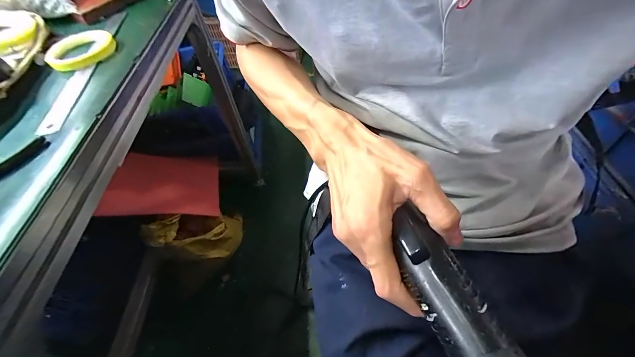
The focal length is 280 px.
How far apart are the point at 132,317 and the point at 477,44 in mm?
943

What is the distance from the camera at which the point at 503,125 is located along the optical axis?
0.26m

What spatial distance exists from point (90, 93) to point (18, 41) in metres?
0.15

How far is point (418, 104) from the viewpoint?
27.9 cm

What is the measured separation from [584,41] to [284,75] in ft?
0.82

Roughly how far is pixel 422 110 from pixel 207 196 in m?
1.03

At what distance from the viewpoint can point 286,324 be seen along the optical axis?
857 mm

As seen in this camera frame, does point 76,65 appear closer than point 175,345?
Yes

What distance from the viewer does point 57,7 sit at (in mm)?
462

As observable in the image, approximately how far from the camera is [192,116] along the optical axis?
1.05 meters

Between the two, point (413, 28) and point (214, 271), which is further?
point (214, 271)

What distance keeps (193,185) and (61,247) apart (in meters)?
0.83

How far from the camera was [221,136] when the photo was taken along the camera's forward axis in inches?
46.73

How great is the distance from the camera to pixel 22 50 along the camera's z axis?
383mm

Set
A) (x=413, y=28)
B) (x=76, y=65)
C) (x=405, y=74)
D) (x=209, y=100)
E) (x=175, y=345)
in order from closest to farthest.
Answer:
(x=413, y=28), (x=405, y=74), (x=76, y=65), (x=175, y=345), (x=209, y=100)

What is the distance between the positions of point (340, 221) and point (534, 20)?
0.21 metres

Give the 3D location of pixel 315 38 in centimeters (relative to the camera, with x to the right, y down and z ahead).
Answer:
(-0.2, -13.3, 26.6)

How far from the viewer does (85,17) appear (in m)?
0.48

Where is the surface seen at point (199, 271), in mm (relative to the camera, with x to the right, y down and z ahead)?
(-389, 308, 922)

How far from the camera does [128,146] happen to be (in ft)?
1.29

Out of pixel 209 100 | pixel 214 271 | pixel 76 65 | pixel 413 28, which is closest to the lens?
pixel 413 28

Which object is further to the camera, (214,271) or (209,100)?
(209,100)

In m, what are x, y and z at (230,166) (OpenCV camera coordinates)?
(-0.361, -0.048, 1.164)
